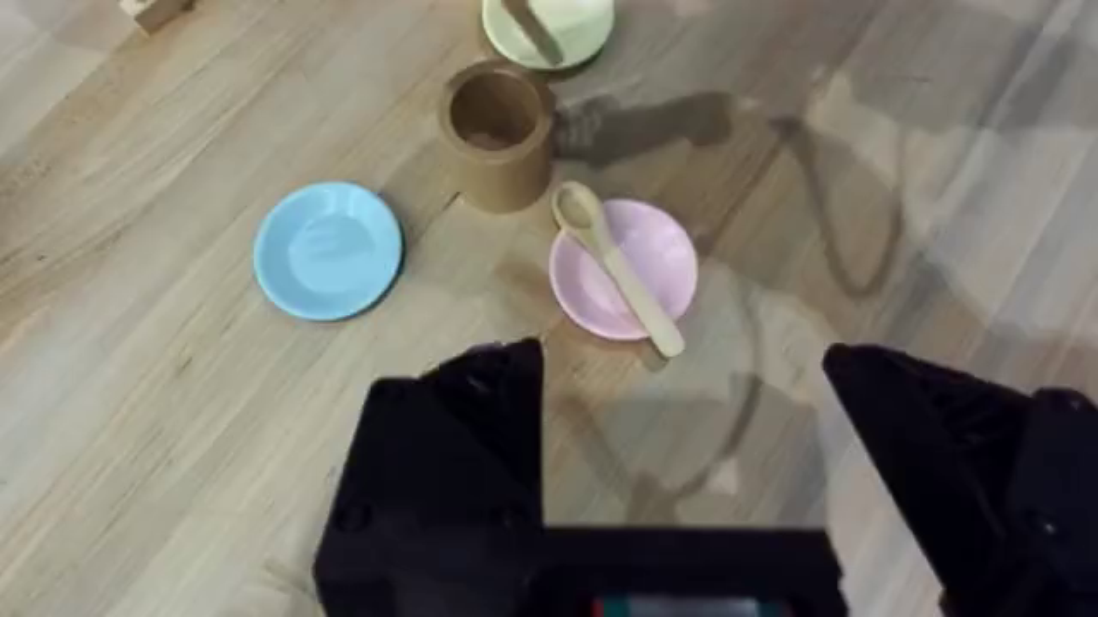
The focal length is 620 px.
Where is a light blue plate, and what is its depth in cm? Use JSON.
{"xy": [330, 245], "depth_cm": 34.4}
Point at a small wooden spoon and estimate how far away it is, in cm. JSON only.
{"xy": [577, 204], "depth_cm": 33.9}
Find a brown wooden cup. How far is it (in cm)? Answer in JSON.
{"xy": [498, 103], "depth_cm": 33.4}
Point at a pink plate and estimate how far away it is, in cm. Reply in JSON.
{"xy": [649, 237], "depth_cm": 34.3}
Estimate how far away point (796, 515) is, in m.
0.312
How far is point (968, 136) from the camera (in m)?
0.367
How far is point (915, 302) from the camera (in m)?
0.341
